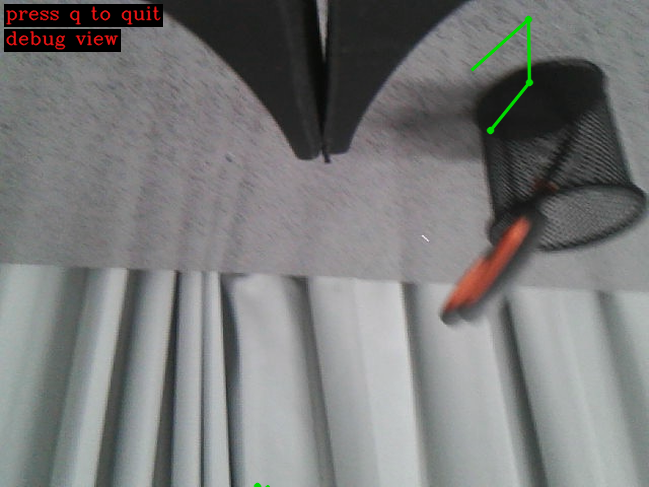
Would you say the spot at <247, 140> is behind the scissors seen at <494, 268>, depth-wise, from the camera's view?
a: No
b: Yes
b: Yes

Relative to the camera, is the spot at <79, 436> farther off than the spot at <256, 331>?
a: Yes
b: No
b: No

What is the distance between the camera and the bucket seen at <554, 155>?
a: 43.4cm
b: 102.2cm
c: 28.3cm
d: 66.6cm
c: 28.3cm

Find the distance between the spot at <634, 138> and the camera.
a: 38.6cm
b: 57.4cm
a: 38.6cm

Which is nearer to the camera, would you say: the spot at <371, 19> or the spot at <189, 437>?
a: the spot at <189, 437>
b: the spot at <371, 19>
b: the spot at <371, 19>

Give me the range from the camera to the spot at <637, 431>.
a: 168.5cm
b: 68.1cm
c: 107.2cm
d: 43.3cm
b: 68.1cm

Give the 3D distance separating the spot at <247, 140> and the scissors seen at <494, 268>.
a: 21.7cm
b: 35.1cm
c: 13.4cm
a: 21.7cm

